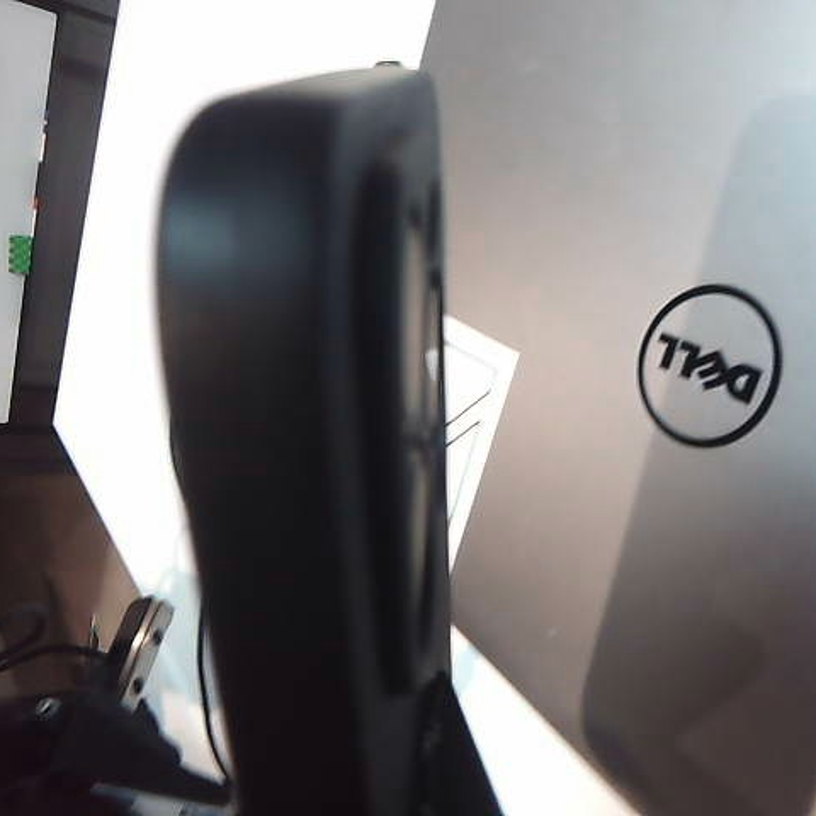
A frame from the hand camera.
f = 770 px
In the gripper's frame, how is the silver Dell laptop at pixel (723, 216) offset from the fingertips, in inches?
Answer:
2.7 right, 0.9 up, 4.9 forward
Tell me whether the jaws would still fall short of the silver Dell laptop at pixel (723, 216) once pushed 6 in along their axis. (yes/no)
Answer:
no
